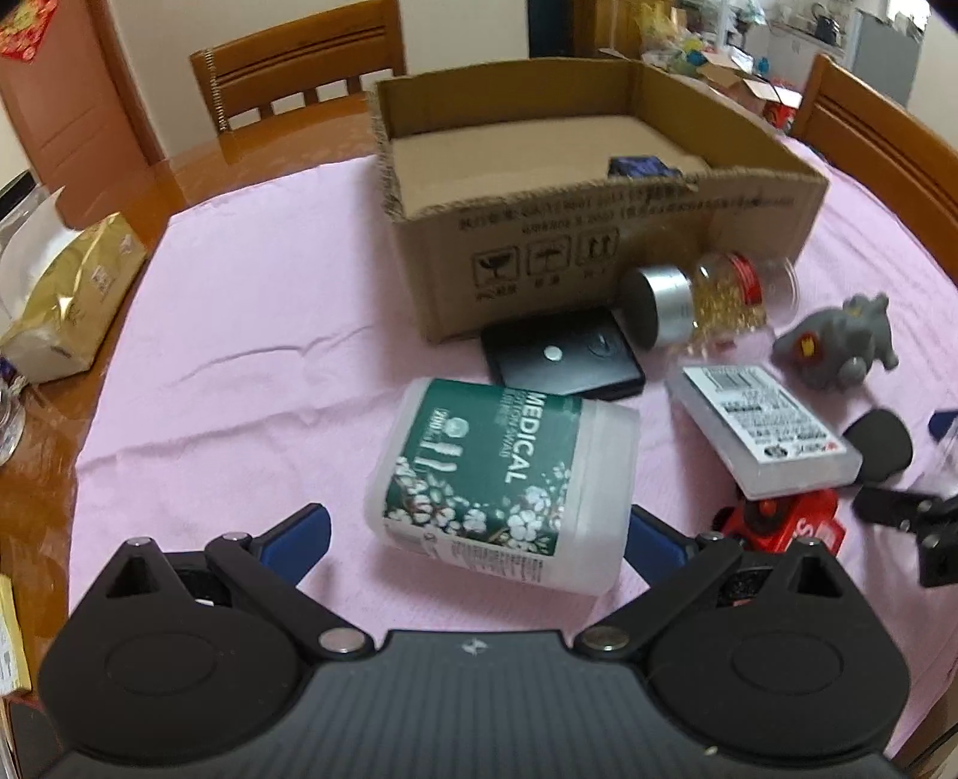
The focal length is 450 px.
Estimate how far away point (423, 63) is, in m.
1.55
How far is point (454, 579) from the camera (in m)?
0.16
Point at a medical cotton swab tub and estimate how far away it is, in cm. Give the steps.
Location: (503, 486)
Endpoints: (381, 457), (630, 506)
Size in pixels = √((630 - 381)² + (506 - 457)²) = 254 px
Physical size ≈ 8.0 cm
Depth = focal length · physical size / size in pixels = 450 · 8.0 / 254 = 14.2 cm
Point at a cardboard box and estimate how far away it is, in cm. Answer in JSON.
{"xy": [599, 252], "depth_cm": 19.0}
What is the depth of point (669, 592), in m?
0.07
